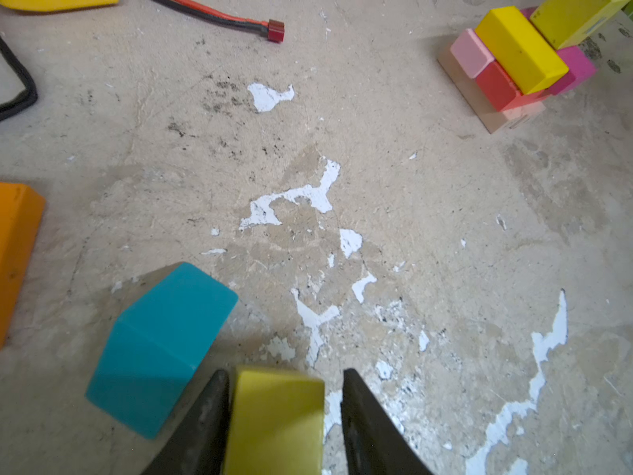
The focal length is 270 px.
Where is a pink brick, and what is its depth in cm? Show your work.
Pixel: (473, 56)
Opposite edges: (458, 37), (483, 69)
Size in the image = sqrt((483 - 458)^2 + (69 - 37)^2) = 41 px
True size: about 3.0 cm
Depth = focal length * true size / size in the image = 270 * 3.0 / 41 = 19.8 cm
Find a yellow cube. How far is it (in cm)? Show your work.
Pixel: (275, 437)
Opposite edges: (230, 420), (323, 427)
Size in the image = sqrt((323 - 230)^2 + (427 - 420)^2) = 93 px
True size: about 2.8 cm
Depth = focal length * true size / size in the image = 270 * 2.8 / 93 = 8.1 cm
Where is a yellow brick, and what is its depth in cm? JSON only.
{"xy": [534, 65], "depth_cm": 16.9}
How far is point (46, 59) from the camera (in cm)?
14.0
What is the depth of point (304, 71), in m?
0.181
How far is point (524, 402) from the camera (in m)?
0.138
